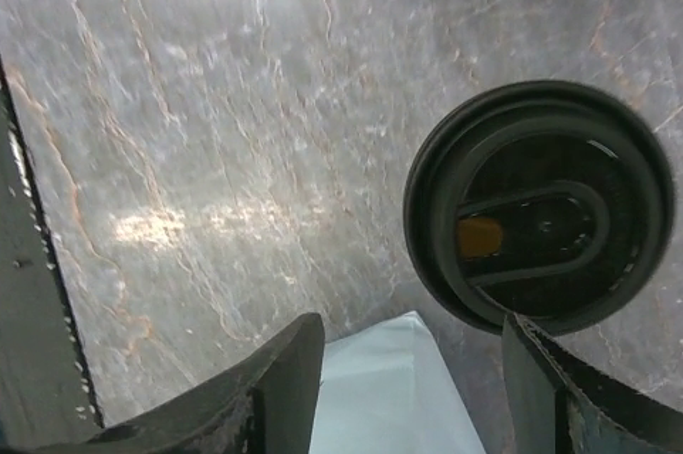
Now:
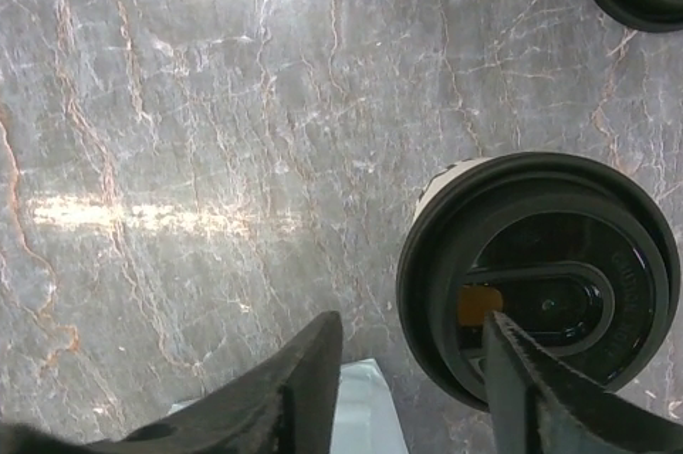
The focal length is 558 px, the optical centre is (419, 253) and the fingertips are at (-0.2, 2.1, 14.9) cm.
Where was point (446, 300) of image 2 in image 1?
[443, 236]
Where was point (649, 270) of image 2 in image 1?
[635, 177]
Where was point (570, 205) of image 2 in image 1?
[546, 126]
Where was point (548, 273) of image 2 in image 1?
[538, 195]
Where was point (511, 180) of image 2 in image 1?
[493, 114]
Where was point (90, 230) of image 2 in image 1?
[144, 229]
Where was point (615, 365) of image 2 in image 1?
[618, 275]
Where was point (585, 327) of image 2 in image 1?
[583, 242]
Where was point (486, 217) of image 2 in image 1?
[468, 152]
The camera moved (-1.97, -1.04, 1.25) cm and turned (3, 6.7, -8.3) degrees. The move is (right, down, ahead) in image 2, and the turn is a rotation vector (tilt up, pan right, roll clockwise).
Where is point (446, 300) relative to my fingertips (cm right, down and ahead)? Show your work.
Same point in image 1: (443, 236)
Lens distortion: small
Without the rotation = (443, 236) rotated by (-3, -6.7, 8.3) degrees = (378, 264)
Parallax in x = 378 − 446 = -68 px
Pixels from centre = 378 − 419 = -41 px
Depth = (focal length × move right − pixels from centre × move ahead) ÷ parallax = (558 × (-1.97) − (-41) × 1.25) ÷ (-68) = (-1099.26 − (-51.25)) ÷ (-68) = -1048.01 ÷ (-68) = 15.4 cm
Right of the camera = (x − centre x) × depth ÷ focal length = (446 − 419) × 15.4 ÷ 558 = 0.7 cm
Down from the camera = (y − centre y) × depth ÷ focal length = (300 − 253) × 15.4 ÷ 558 = 1.3 cm
From the fingertips = (right, down, depth) − fingertips = (0.7, 1.3, 15.4) − (-0.2, 2.1, 14.9) = (0.9, -0.8, 0.5) cm
Is that point where the fingertips would close? maybe
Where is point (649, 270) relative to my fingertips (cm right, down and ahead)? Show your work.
Same point in image 1: (635, 177)
Lens distortion: small
Without the rotation = (635, 177) rotated by (-3, -6.7, 8.3) degrees = (569, 235)
Parallax in x = 569 − 649 = -80 px
Pixels from centre = 569 − 419 = 150 px
Depth = (focal length × move right − pixels from centre × move ahead) ÷ parallax = (558 × (-1.97) − 150 × 1.25) ÷ (-80) = (-1099.26 − 187.5) ÷ (-80) = -1286.76 ÷ (-80) = 16.1 cm
Right of the camera = (x − centre x) × depth ÷ focal length = (649 − 419) × 16.1 ÷ 558 = 6.6 cm
Down from the camera = (y − centre y) × depth ÷ focal length = (270 − 253) × 16.1 ÷ 558 = 0.5 cm
From the fingertips = (right, down, depth) − fingertips = (6.6, 0.5, 16.1) − (-0.2, 2.1, 14.9) = (6.8, -1.6, 1.2) cm
Is that point where the fingertips would close? no
